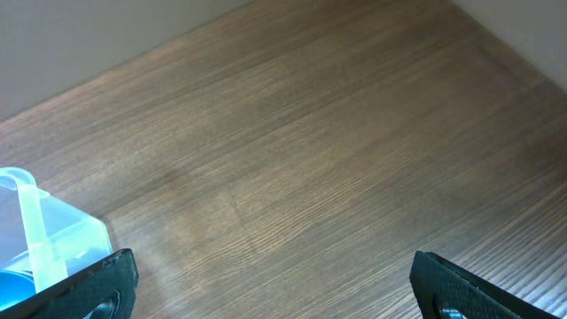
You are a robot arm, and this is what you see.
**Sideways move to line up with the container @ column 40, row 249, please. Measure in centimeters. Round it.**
Left: 19 cm

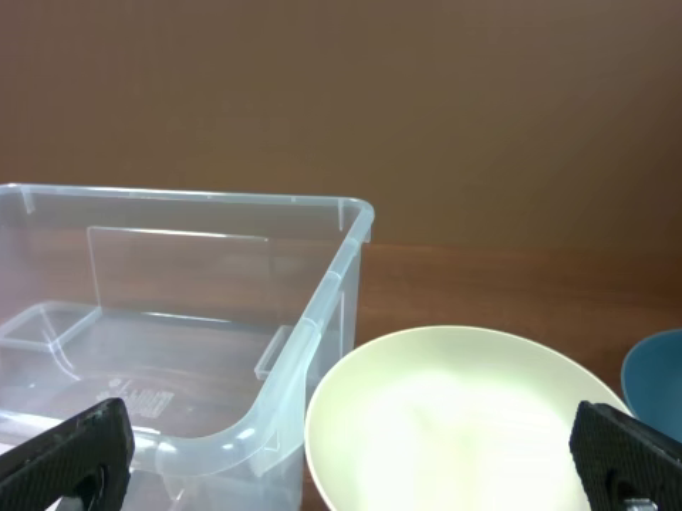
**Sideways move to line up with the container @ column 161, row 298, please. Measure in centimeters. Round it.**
Left: 21 cm

